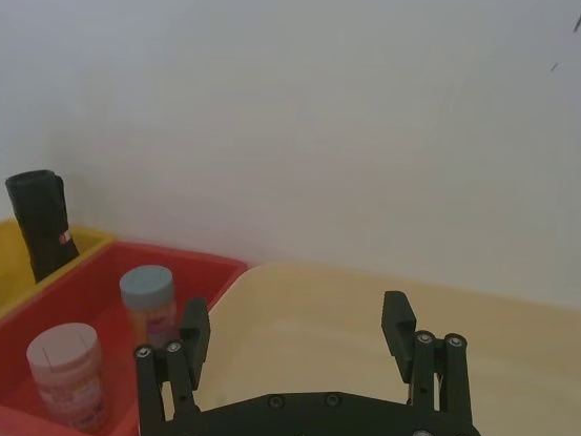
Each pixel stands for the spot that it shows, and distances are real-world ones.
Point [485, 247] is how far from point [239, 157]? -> Approximately 25.5cm.
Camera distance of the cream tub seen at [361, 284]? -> The depth is 41.8cm.
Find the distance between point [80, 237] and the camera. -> About 49.6cm from the camera.
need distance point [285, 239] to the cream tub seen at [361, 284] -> Estimated: 9.6cm.
